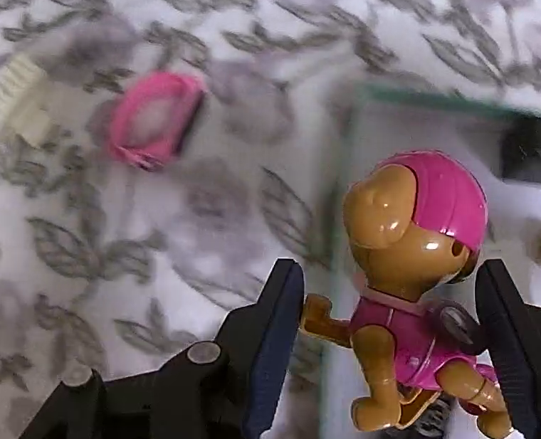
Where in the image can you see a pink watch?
[153, 120]

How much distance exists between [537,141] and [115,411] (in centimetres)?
23.1

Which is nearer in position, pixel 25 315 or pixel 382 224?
pixel 382 224

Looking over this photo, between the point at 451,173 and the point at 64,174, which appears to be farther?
the point at 64,174

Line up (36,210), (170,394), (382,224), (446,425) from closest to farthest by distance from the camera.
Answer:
(170,394) < (382,224) < (446,425) < (36,210)

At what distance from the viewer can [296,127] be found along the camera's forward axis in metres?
0.258

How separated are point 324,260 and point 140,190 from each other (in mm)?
115

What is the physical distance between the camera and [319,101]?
0.262 meters

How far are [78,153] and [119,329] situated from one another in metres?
0.111

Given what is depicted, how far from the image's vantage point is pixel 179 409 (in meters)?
0.070

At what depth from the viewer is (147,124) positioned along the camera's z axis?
265mm

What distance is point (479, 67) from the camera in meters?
0.265

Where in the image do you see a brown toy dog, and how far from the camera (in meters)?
[413, 239], 0.096 meters

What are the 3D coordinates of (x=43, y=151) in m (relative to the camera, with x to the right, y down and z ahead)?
(-0.155, -0.038, 0.264)

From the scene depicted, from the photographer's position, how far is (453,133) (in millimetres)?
249

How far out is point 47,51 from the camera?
11.02 inches

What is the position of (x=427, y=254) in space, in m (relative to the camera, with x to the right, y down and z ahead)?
(0.036, 0.009, 0.096)

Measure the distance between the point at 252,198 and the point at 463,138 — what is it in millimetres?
134

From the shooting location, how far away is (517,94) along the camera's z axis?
0.258m
